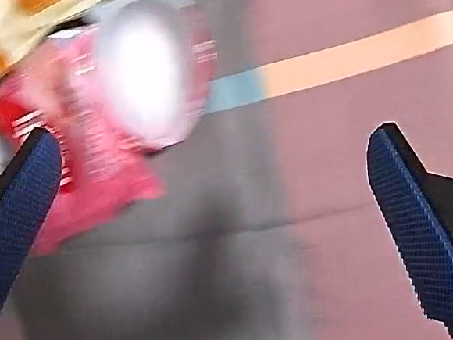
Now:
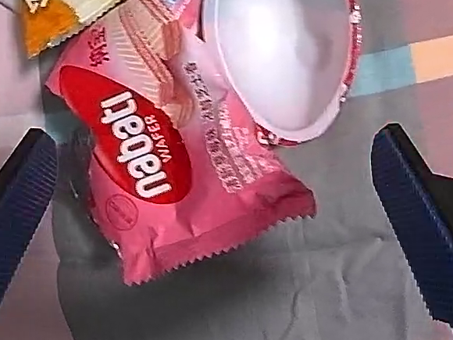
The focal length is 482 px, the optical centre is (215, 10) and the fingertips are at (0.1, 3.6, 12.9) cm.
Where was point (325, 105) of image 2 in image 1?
[181, 119]
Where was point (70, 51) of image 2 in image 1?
[3, 88]
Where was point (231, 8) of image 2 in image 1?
[112, 47]
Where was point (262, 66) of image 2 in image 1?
[137, 90]
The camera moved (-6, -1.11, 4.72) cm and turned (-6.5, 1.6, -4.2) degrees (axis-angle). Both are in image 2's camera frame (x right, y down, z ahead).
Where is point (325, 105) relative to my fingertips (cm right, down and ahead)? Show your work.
In image 1: (181, 119)
Lens distortion: small
Corrected for the turn = (181, 119) rotated by (6.5, -1.6, 4.2) degrees = (162, 60)
Parallax in x = 162 − 325 = -163 px
Pixels from centre = 162 − 215 = -53 px
Depth = (focal length × move right − pixels from centre × move ahead) ÷ parallax = (482 × (-6) − (-53) × 4.72) ÷ (-163) = (-2892 − (-250.16)) ÷ (-163) = -2641.84 ÷ (-163) = 16.2 cm
Right of the camera = (x − centre x) × depth ÷ focal length = (325 − 215) × 16.2 ÷ 482 = 3.7 cm
Down from the camera = (y − centre y) × depth ÷ focal length = (105 − 10) × 16.2 ÷ 482 = 3.2 cm
Offset = (right, down, depth) − fingertips = (3.7, 3.2, 16.2) − (0.1, 3.6, 12.9) = (3.6, -0.4, 3.3) cm
Between the fingers? no
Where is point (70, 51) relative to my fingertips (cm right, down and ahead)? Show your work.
In image 1: (3, 88)
Lens distortion: too large to triangulate
Depth by eye ≈ 16.8 cm
Right of the camera ≈ -5.2 cm
Down from the camera ≈ 1.5 cm
Offset = (right, down, depth) − fingertips = (-5.2, 1.5, 16.8) − (0.1, 3.6, 12.9) = (-5.3, -2.1, 3.9) cm
Between the fingers? no
